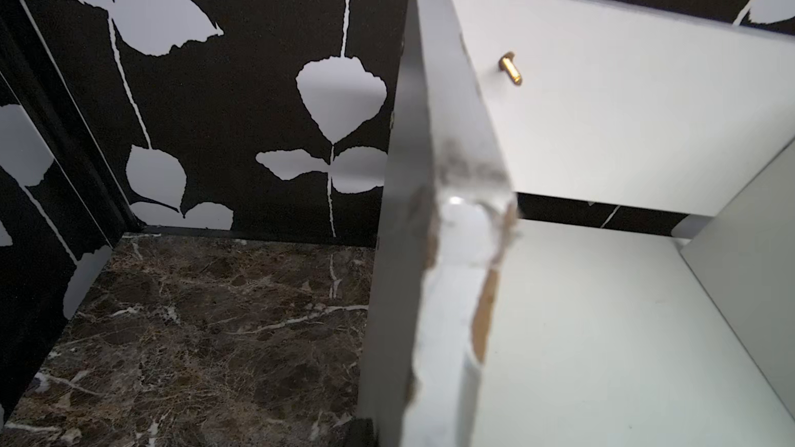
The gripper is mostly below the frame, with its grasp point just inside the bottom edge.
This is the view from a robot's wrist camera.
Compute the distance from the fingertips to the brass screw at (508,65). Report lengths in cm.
13.2

